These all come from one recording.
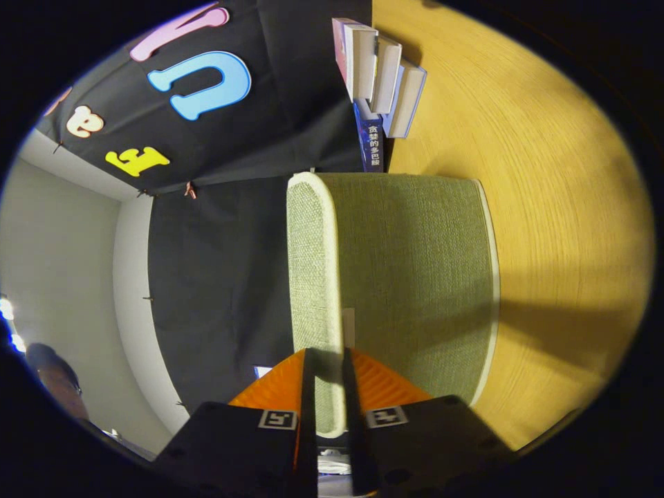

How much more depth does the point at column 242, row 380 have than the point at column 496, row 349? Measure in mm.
about 822 mm

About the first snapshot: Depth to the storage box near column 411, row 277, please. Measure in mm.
about 159 mm

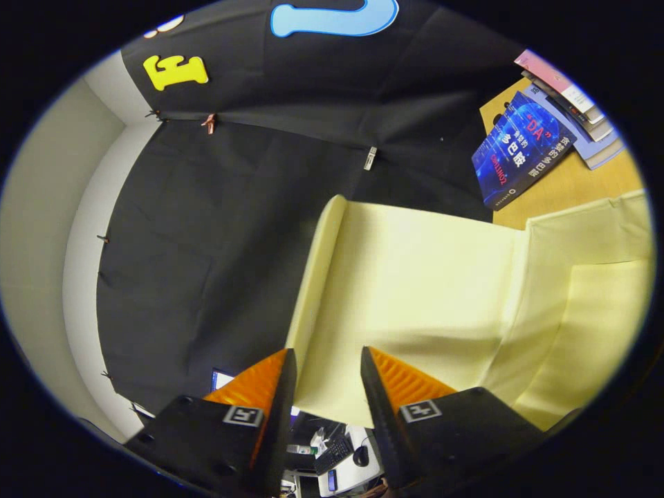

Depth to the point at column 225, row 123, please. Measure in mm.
about 782 mm

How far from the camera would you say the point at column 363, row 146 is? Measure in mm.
about 799 mm

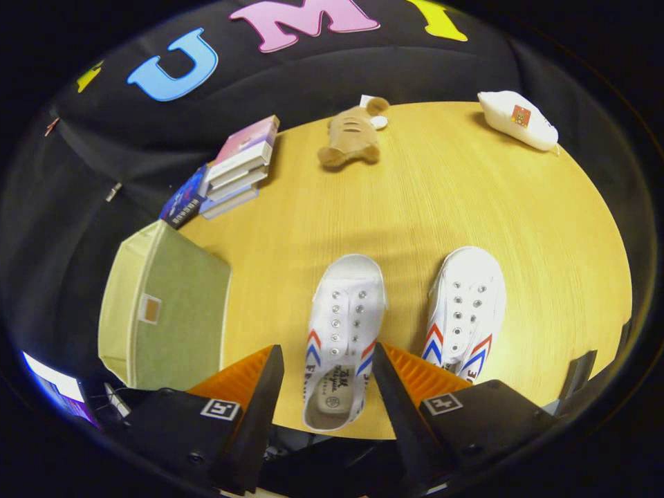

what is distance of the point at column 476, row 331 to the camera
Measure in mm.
about 176 mm

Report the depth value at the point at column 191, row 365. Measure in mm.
about 249 mm

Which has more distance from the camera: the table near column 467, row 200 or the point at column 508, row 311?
the table near column 467, row 200

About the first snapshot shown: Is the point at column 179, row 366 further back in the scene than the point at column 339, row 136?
yes

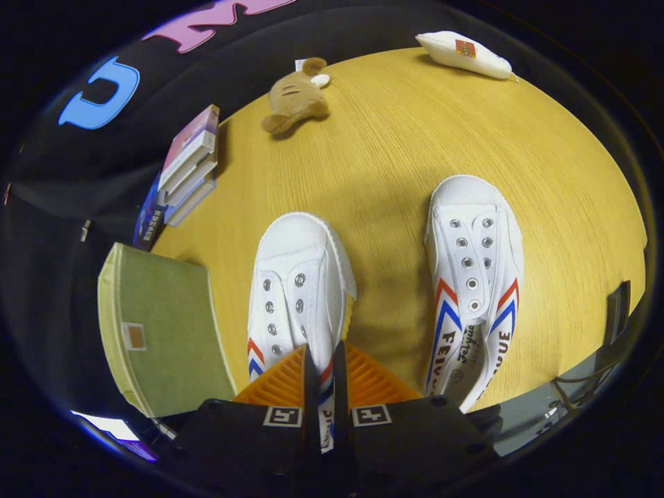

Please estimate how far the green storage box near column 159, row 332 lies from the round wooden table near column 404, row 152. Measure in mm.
about 415 mm

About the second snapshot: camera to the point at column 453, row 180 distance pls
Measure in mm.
about 750 mm

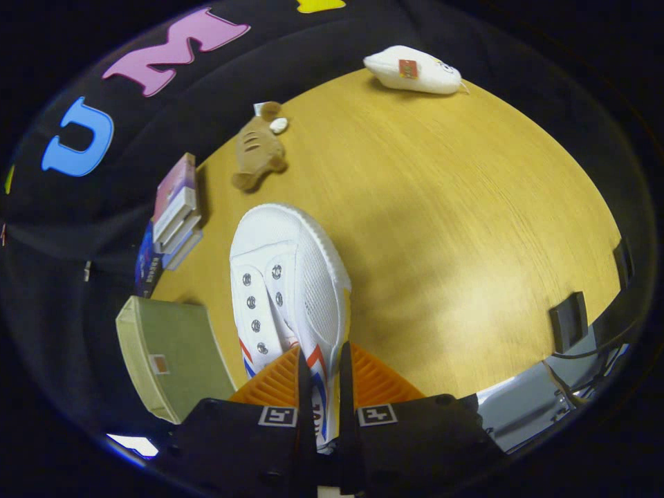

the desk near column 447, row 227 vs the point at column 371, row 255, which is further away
the point at column 371, row 255

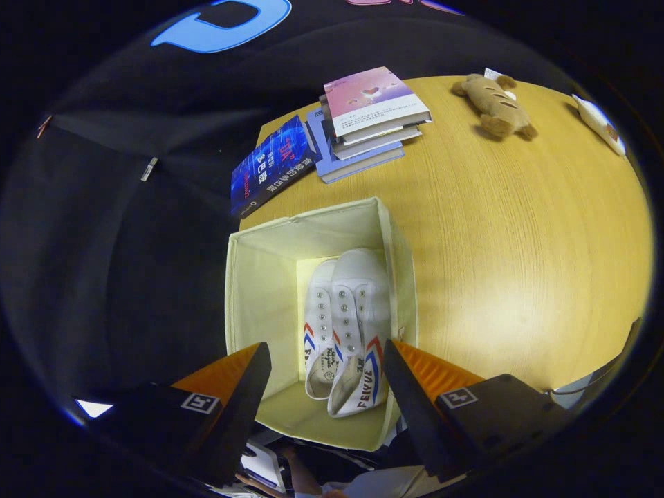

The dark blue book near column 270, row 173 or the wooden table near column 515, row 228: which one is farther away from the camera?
the dark blue book

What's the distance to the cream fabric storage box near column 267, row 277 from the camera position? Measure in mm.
about 330 mm

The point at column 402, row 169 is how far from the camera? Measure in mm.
about 382 mm

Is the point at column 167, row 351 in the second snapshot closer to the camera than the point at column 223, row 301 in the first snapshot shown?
yes

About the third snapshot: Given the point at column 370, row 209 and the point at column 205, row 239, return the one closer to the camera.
the point at column 370, row 209

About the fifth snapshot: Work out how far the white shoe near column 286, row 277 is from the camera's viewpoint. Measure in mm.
about 133 mm

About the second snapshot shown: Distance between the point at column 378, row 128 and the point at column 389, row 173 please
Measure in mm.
about 209 mm

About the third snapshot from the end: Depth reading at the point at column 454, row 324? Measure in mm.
about 148 mm

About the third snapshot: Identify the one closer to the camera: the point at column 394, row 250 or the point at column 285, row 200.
the point at column 394, row 250

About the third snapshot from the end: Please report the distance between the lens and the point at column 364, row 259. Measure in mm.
about 244 mm

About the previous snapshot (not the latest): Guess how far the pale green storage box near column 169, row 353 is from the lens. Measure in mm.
about 269 mm

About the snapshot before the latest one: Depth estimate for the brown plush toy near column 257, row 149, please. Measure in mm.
about 397 mm

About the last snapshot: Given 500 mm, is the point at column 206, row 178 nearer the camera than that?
no

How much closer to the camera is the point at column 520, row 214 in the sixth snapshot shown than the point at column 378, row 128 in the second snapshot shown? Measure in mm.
479 mm

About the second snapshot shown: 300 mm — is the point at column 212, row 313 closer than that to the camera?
no

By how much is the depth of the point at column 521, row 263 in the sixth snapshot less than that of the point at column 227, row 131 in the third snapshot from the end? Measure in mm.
276 mm

